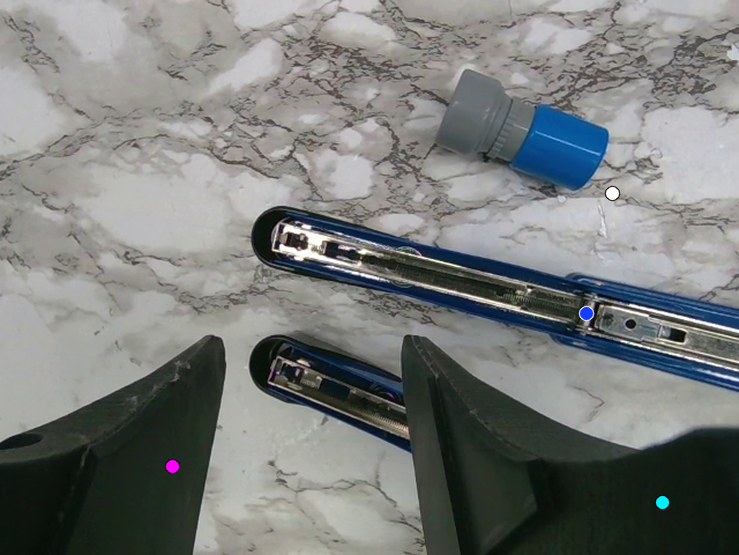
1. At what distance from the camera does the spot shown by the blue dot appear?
About 20.6 cm.
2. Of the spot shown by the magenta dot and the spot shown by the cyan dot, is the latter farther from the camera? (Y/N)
N.
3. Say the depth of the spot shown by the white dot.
About 22.7 cm.
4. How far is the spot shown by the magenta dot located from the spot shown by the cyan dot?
About 8.7 cm.
